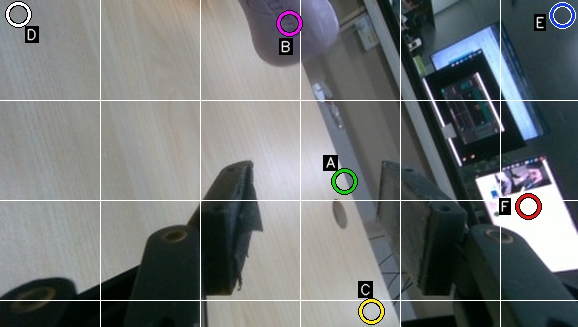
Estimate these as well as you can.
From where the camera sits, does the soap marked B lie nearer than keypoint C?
Yep
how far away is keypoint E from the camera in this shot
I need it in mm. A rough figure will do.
3107 mm
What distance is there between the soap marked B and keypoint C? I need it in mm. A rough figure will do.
455 mm
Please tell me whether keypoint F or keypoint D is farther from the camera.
Keypoint F
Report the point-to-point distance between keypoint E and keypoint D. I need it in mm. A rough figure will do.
4466 mm
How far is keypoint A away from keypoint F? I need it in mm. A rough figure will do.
1105 mm
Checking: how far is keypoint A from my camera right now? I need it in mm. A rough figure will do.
550 mm
